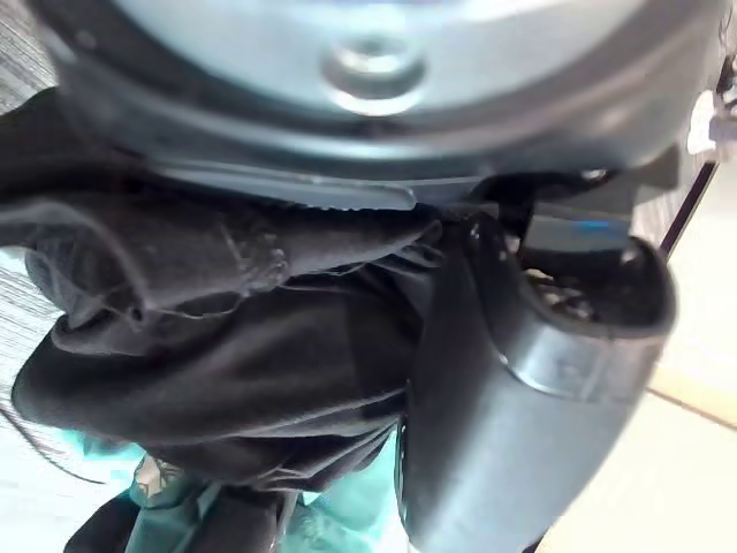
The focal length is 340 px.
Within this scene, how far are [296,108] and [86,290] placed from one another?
0.056m

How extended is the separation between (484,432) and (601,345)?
24 millimetres

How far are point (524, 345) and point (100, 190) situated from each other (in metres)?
0.077

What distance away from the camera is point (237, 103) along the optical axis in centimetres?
4.9

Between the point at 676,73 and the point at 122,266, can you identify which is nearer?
the point at 676,73

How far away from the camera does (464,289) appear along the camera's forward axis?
6.2cm

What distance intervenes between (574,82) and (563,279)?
0.027 m

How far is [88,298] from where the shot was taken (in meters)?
0.069

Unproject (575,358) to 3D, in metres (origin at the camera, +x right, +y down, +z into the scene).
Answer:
(0.027, 0.009, 0.048)

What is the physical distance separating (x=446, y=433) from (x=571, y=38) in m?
0.063

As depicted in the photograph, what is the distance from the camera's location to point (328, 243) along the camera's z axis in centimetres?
7.1

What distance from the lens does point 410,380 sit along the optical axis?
84 mm

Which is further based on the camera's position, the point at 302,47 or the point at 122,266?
the point at 122,266

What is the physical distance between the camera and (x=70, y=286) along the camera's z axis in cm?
7.0

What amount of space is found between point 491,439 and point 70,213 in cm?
8.4

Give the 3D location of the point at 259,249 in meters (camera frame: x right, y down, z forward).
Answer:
(-0.025, -0.009, 0.068)

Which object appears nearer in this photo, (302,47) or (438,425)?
(302,47)

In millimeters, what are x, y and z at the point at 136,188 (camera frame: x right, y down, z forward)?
(-45, -19, 63)

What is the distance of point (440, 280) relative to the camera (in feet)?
0.238

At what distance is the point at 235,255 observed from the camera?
6.7 cm

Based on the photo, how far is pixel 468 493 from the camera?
0.066 metres
